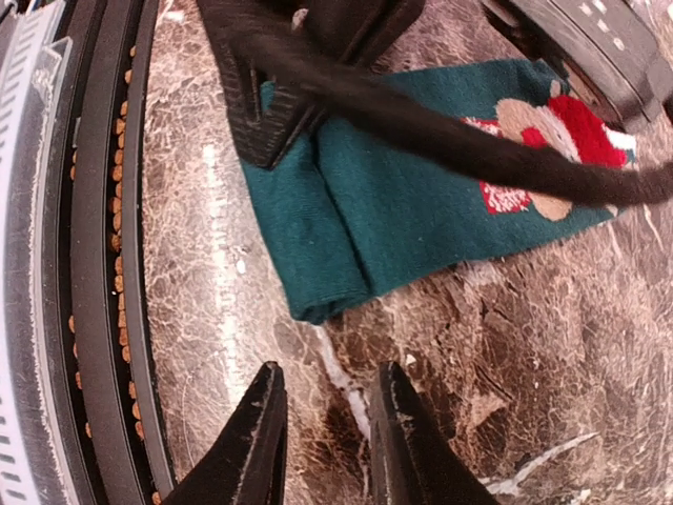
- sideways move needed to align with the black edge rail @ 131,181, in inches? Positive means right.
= -3.4
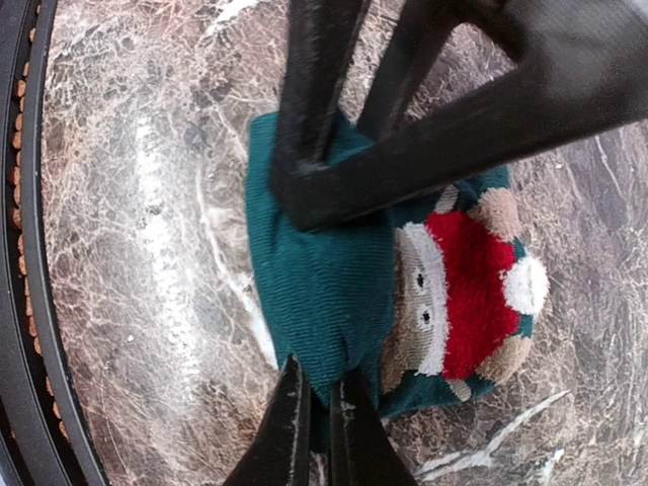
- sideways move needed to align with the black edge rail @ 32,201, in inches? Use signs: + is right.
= -4.0
